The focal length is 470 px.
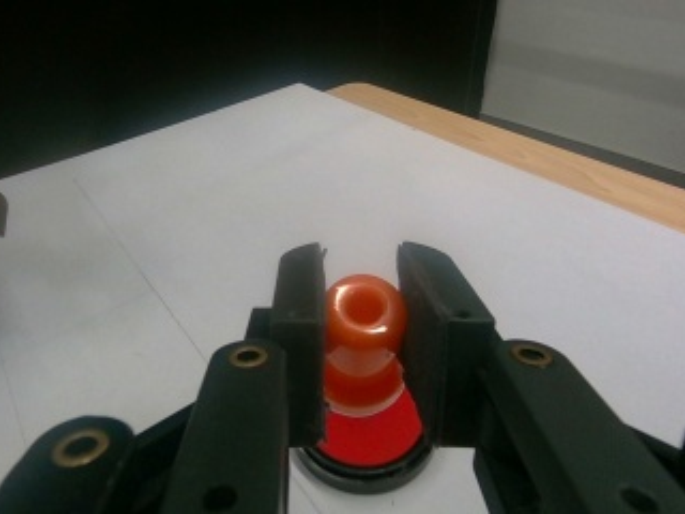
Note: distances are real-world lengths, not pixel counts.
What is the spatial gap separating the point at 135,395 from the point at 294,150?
275 millimetres

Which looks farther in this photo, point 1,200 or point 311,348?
point 1,200

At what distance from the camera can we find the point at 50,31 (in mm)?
506

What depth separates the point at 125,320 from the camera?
0.278 meters

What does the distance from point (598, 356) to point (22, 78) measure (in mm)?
597

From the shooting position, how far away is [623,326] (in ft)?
0.859

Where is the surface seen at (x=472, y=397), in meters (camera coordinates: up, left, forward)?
(-0.023, -0.021, 0.076)

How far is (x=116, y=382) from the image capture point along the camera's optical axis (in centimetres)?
24.3

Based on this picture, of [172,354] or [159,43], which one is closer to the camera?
[172,354]

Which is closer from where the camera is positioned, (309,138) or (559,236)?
(559,236)

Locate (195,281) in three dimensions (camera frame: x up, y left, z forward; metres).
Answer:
(-0.016, 0.097, 0.304)

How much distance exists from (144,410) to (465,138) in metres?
0.396

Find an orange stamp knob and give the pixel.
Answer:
(364,322)

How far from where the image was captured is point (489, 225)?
1.112 ft

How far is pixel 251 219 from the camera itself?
35.7cm

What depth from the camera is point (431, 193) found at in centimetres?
37.5

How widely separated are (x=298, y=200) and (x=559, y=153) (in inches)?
10.45

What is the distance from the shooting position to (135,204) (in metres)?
0.379
